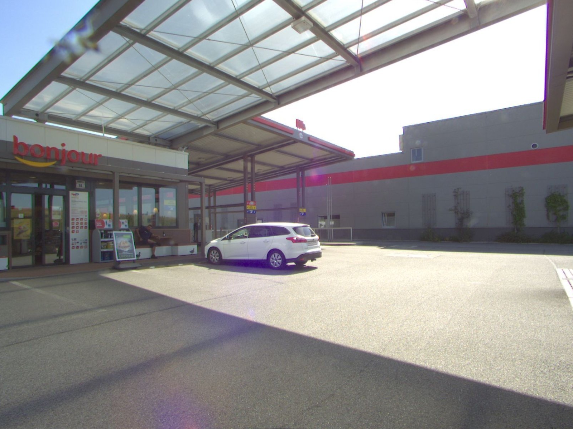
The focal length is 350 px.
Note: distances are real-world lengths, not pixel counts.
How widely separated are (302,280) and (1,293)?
671 cm

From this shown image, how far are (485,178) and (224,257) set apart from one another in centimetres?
2171

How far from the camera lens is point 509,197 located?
2494 cm

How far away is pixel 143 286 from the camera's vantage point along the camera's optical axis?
816 centimetres

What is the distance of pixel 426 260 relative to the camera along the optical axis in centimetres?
1423

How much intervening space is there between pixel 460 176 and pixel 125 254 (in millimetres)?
24369

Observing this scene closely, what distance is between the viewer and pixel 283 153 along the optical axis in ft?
77.3

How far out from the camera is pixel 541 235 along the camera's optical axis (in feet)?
78.0

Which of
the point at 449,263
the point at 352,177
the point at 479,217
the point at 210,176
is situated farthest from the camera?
the point at 352,177

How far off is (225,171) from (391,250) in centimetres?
1451

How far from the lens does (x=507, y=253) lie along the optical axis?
17786mm

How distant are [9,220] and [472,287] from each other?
42.1ft

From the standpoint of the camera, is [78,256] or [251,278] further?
[78,256]

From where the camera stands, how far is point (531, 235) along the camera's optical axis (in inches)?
949

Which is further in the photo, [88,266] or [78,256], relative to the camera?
[78,256]

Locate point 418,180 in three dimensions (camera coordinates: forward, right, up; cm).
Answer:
(2855, 1062, 261)

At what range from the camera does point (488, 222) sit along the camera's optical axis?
2564 cm

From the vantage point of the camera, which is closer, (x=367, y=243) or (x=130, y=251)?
(x=130, y=251)

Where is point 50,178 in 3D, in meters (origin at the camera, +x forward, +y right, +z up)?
(13.43, -9.10, 1.32)

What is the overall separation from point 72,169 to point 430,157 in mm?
24897

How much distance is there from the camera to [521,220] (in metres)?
24.3

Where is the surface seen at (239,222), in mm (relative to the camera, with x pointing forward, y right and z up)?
(40002, -5336, -851)

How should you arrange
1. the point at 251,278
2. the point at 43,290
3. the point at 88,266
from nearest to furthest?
the point at 43,290 < the point at 251,278 < the point at 88,266
